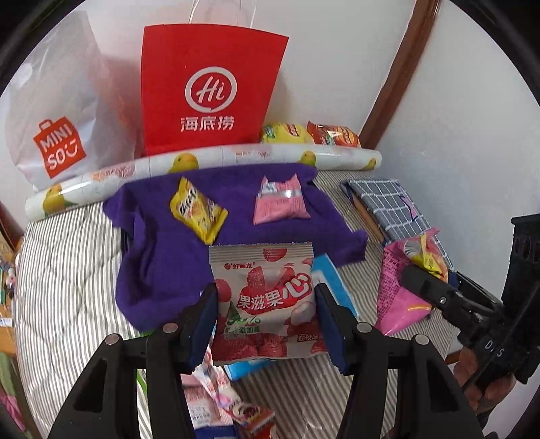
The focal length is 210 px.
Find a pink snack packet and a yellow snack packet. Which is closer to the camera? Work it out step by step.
Pink snack packet: at (280, 202), depth ≈ 31.8 cm
Yellow snack packet: at (197, 210), depth ≈ 26.1 cm
Comparison: 26.1 < 31.8
Answer: yellow snack packet
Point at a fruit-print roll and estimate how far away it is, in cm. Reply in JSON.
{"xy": [209, 159], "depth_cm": 31.8}
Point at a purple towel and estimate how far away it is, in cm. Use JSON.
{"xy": [162, 267], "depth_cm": 23.9}
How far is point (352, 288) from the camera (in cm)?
30.0
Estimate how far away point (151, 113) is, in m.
0.25
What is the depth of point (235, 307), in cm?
10.6
